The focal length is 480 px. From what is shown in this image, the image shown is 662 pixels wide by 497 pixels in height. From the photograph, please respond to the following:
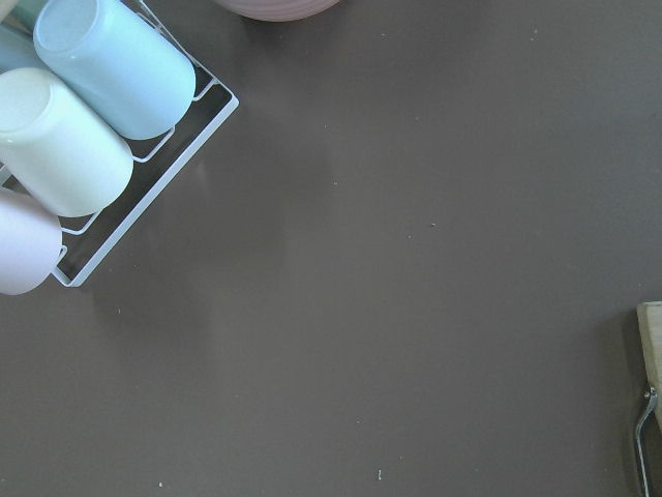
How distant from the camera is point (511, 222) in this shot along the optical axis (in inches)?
15.77

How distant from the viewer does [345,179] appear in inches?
16.79

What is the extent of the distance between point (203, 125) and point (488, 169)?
10.33 inches

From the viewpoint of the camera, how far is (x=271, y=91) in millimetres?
446

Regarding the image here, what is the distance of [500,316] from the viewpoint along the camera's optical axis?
0.40m

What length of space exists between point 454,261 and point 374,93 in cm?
16.5

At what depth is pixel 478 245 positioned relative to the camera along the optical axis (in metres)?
0.40

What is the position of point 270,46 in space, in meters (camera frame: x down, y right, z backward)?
(-0.193, -0.057, -0.452)

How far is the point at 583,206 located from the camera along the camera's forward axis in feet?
1.28

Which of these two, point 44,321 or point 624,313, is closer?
point 624,313

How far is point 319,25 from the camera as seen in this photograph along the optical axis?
0.45 m

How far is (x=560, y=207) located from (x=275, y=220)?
241mm

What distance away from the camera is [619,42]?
0.40 m

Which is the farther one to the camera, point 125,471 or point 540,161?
point 125,471

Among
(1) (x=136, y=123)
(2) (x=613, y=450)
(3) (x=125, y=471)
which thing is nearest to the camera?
(1) (x=136, y=123)

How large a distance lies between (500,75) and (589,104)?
0.248ft

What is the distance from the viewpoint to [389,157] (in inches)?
16.63

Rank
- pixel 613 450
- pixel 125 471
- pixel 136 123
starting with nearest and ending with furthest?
pixel 136 123
pixel 613 450
pixel 125 471

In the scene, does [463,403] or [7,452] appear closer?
[463,403]

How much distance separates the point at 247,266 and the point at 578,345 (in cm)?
28.4

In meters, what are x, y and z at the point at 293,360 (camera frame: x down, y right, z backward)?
(0.095, -0.033, -0.417)

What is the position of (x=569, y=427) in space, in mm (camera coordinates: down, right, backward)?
(139, 189, -381)

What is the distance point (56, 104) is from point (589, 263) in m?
0.41
